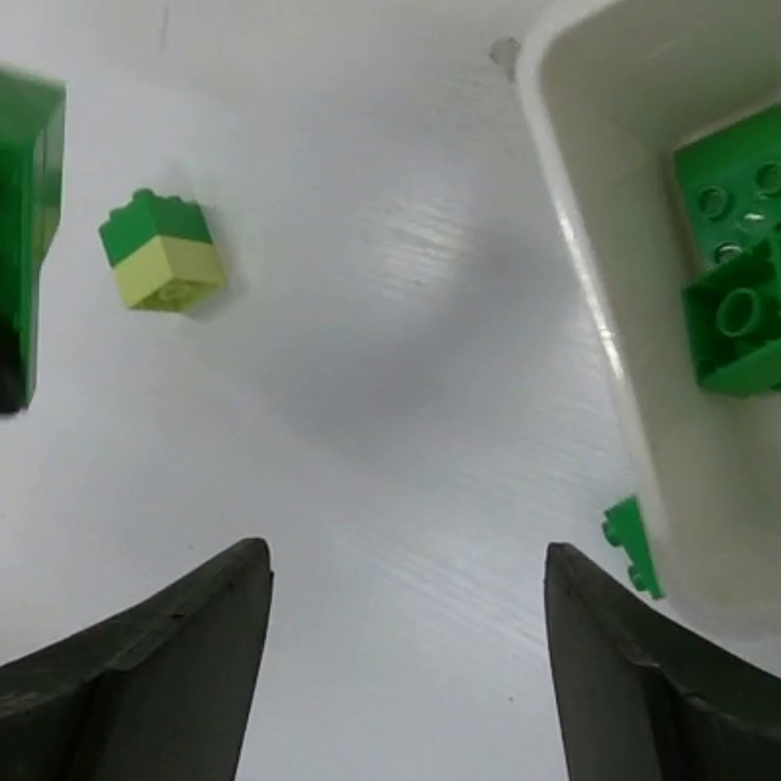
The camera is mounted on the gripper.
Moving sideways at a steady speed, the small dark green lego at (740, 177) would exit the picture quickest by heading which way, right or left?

Right

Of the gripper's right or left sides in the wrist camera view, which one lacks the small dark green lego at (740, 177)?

Left

